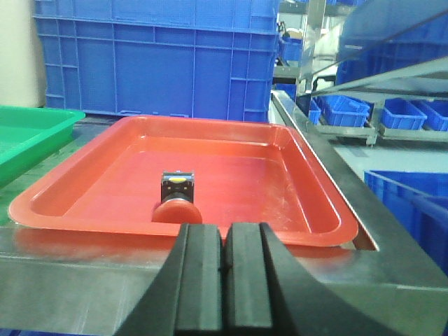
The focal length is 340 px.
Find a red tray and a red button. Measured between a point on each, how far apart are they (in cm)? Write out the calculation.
Red tray: at (231, 176), depth ≈ 41.8 cm
Red button: at (178, 202), depth ≈ 26.8 cm
Offset across the image ≈ 4.6 cm
Depth offset = 41.8 - 26.8 = 15.0 cm
Straight-line distance = √(offset across the image² + depth offset²) = √(4.6² + 15.0²) = 15.7 cm
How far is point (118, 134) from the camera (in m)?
0.463
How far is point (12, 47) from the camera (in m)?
0.582
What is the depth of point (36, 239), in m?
0.229
